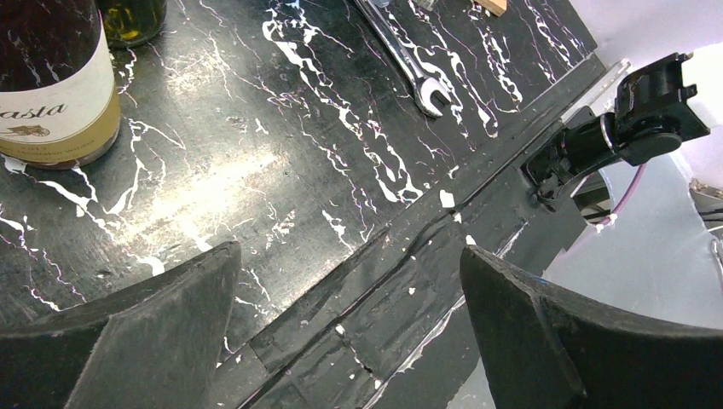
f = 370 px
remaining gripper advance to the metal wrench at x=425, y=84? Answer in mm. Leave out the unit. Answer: 273
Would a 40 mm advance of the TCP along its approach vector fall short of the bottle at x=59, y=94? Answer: yes
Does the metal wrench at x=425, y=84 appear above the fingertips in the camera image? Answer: yes
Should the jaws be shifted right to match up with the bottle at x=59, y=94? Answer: no
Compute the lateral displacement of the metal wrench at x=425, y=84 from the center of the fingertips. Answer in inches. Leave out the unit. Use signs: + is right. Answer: 3.1
